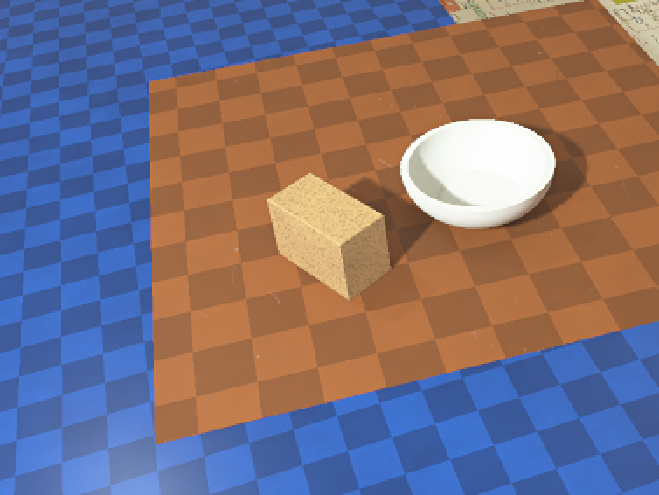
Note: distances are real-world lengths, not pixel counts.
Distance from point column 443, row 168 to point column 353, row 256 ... 12.6 cm
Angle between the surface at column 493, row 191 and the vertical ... 90 degrees
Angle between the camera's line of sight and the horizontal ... 41 degrees
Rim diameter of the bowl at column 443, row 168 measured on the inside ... 9.6 cm
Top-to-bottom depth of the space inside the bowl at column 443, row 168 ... 3.0 cm
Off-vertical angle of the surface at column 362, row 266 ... 0 degrees
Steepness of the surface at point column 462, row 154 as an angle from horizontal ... 50 degrees
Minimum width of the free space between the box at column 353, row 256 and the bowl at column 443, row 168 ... 3.5 cm
